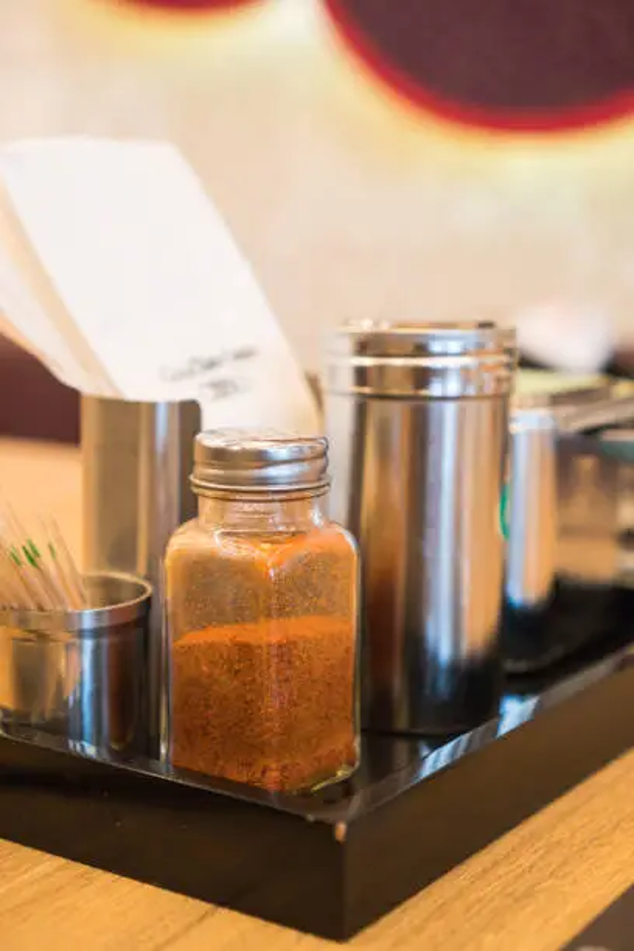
The glass spice jar located at [261, 617] is approximately 5 centimeters in width.
The red spice powder has a width of 5 centimeters.
The true length of the ridged jar cap located at [258, 462], not its pixel size, is 4 centimeters.
Out of the glass spice jar located at [261, 617] and the metal screw lid on jar located at [421, 359], the one that is bigger in person is the glass spice jar.
Measured across, the stainless steel shaker located at [424, 513] comes to 5 centimeters.
At full length, the stainless steel shaker located at [424, 513] measures close to 13 centimeters.
